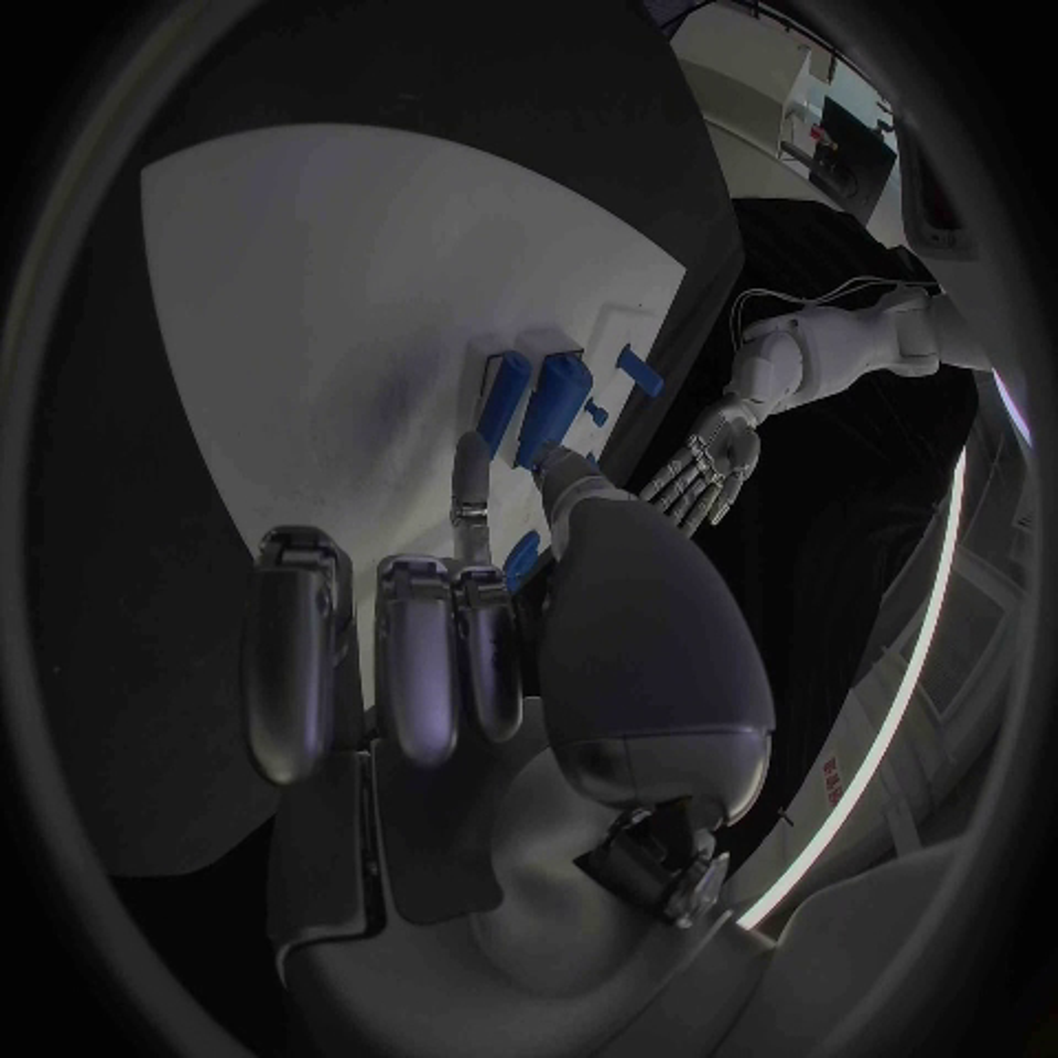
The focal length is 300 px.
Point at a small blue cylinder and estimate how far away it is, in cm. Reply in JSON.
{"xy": [563, 384], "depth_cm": 14.8}
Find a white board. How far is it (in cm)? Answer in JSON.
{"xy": [331, 303], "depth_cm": 7.3}
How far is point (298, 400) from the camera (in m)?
0.081
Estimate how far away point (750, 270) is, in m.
0.733
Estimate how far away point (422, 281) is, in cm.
9.2
